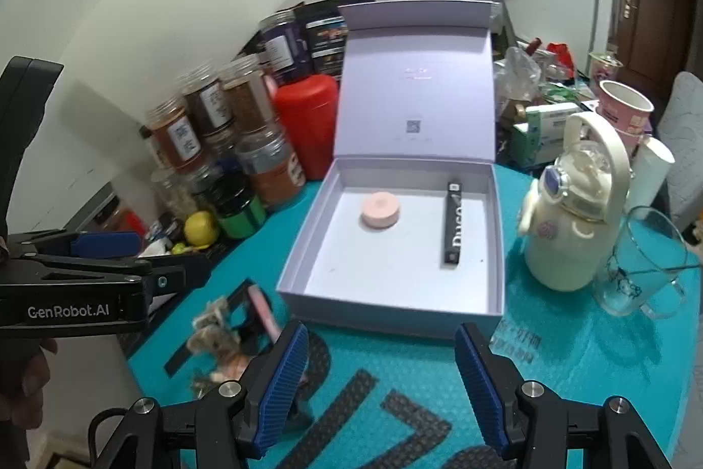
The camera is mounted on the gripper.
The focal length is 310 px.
For my lab report, what is the width of the round pink compact at (380, 208)?
(A) 104 mm (B) 48 mm (C) 223 mm (D) 481 mm
(B) 48 mm
